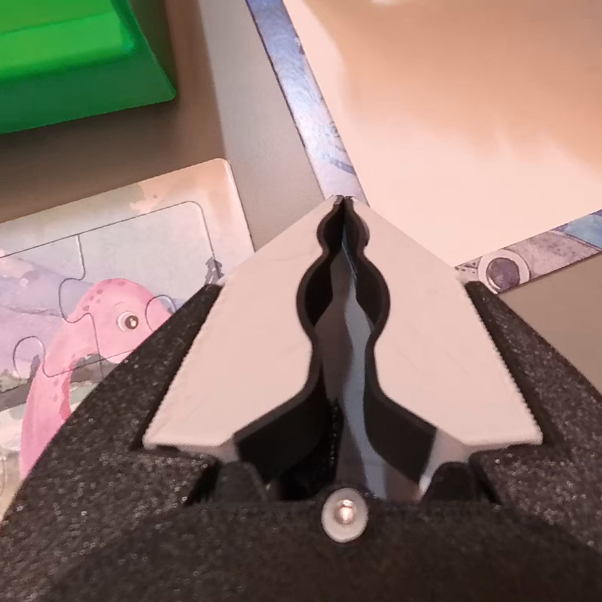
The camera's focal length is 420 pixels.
Looking at this photo, is pixel (104, 18) or pixel (5, 461) farther from where the picture was taken? Pixel (5, 461) is the farther one.
Identify the one closer to the camera: pixel (23, 363) or pixel (497, 383). Pixel (497, 383).
Next: pixel (278, 187) or pixel (582, 423), which is closer to the camera? Pixel (582, 423) is the nearer one.
I'd like the distance from the camera to pixel (349, 127). About 6.0 inches.
distance pixel (349, 127) and pixel (5, 461) 6.5 inches or so.
